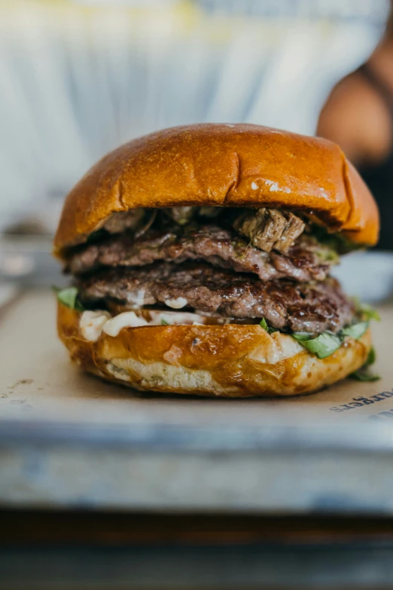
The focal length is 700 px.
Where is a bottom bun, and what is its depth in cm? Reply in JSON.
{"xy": [208, 359], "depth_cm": 23.1}
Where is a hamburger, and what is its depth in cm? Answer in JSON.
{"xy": [217, 262], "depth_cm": 24.9}
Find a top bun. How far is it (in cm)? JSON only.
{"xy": [223, 180], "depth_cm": 22.6}
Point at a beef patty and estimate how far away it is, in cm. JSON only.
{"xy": [225, 294], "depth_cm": 23.9}
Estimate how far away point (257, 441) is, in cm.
19.9
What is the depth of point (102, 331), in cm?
24.6
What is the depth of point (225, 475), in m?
0.205
